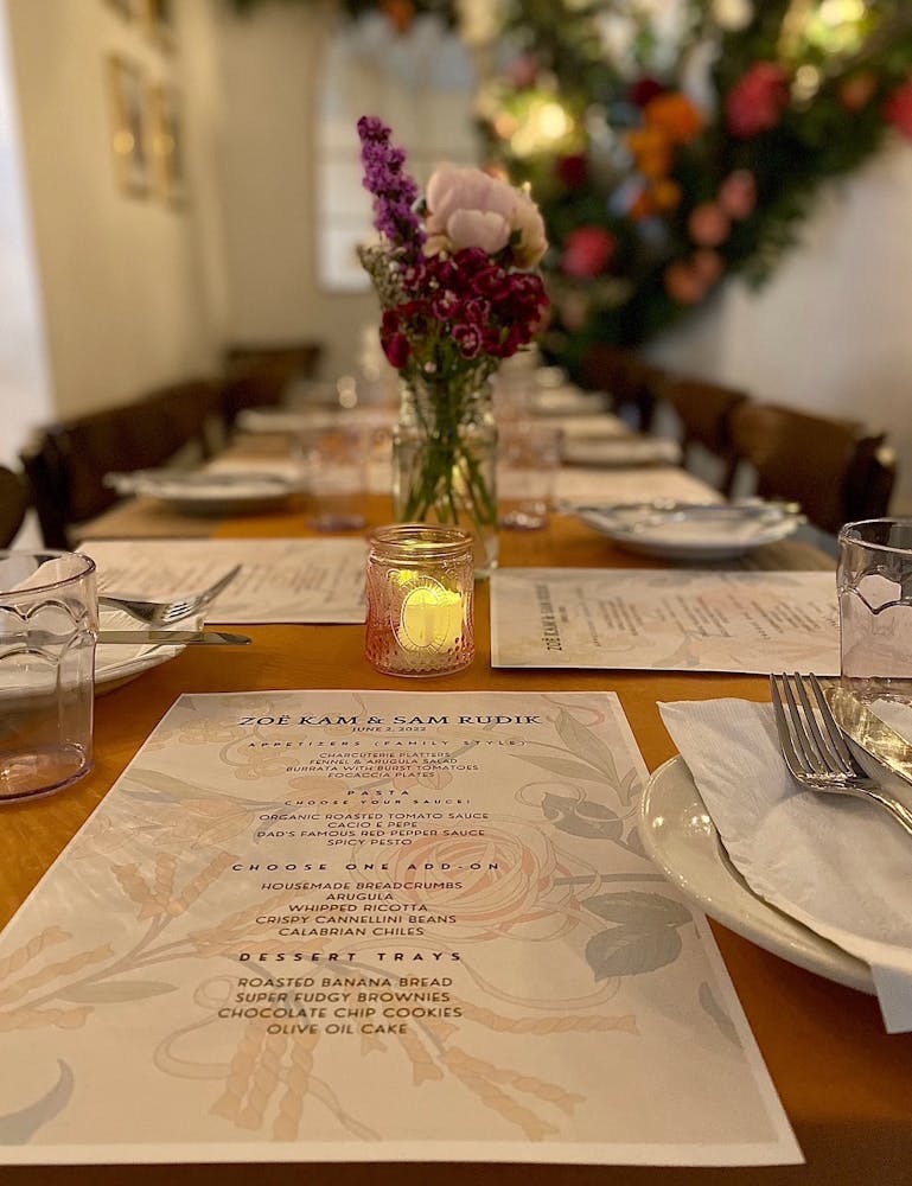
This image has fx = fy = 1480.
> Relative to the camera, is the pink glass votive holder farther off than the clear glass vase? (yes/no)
No
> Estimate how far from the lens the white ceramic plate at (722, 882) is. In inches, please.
Around 21.4 inches
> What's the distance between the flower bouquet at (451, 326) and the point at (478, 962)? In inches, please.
Around 16.4 inches
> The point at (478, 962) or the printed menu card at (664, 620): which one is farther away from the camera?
The printed menu card at (664, 620)
